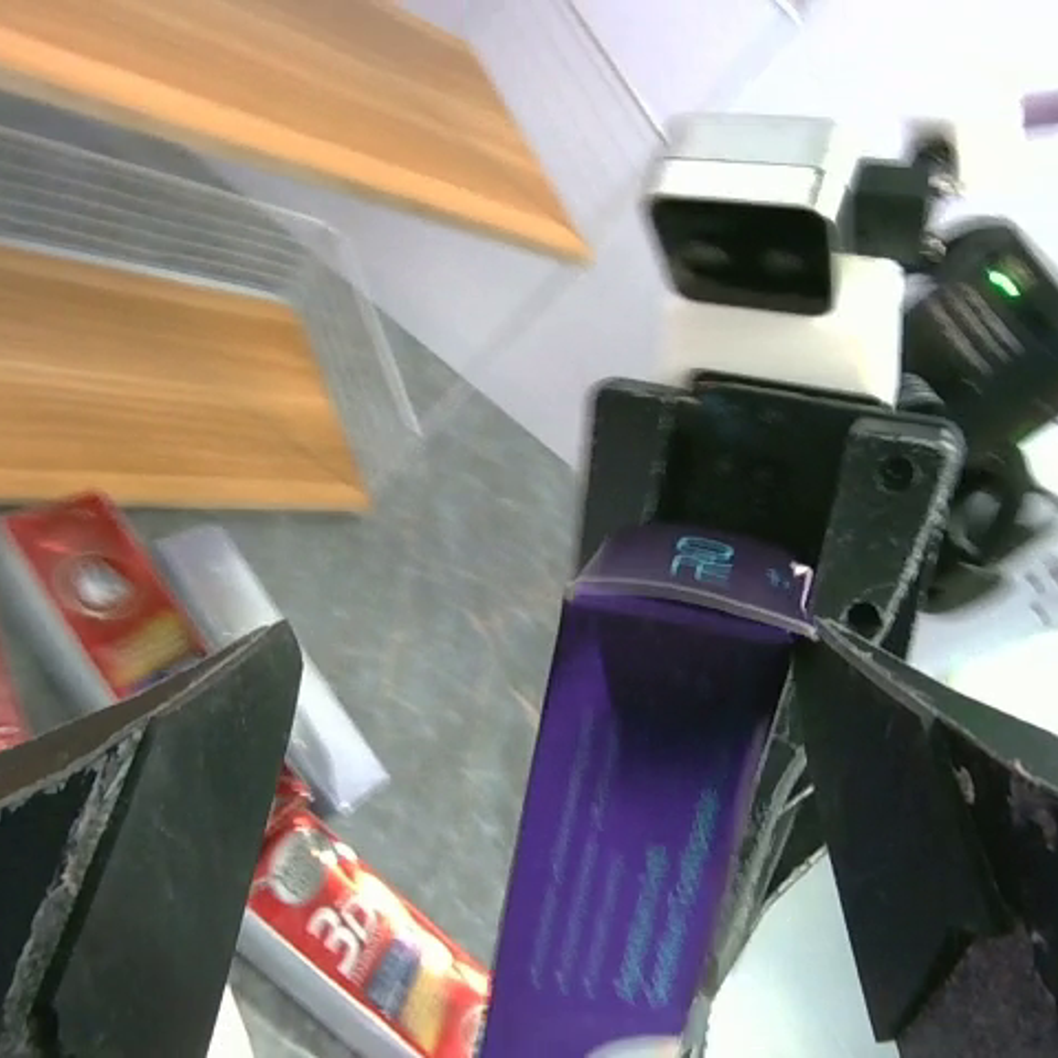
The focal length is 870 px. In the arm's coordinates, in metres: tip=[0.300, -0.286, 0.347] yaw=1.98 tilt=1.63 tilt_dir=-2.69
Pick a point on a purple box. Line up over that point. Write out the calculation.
Purple box: at (684, 618)
Spot straight below the gripper: (64, 1046)
Error right in the image ~ 0.014 m
Error up in the image ~ -0.003 m
Image right, in the arm's axes = (cos(yaw), sin(yaw)) = (cos(1.98), sin(1.98)) = (-0.398, 0.917)
Image up, in the arm's axes = (-sin(yaw), cos(yaw)) = (-0.917, -0.398)
Move = error right * image right + error up * image up = 0.014 * (-0.398, 0.917) + (-0.003) * (-0.917, -0.398) = (-0.003, 0.014) m
Goal = tip + move = (0.300, -0.286) + (-0.003, 0.014) = (0.297, -0.272) m
Distance to move = sqrt((-0.003)**2 + 0.014**2) = 0.014 m
Lined up before moving (within 0.02 m)? 0.014 < 0.02, so yes
